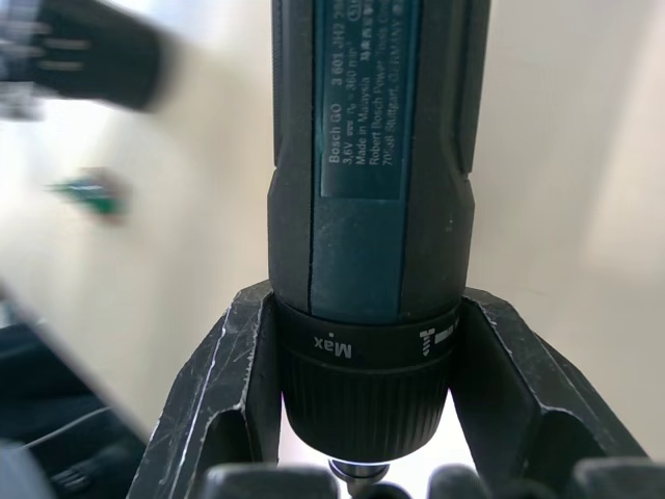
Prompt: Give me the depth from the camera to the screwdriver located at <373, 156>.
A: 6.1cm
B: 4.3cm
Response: A

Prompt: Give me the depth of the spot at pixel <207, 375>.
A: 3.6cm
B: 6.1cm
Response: B

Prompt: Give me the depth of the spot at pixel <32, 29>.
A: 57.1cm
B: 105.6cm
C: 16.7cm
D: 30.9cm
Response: C

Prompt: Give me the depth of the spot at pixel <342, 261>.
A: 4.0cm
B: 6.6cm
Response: B

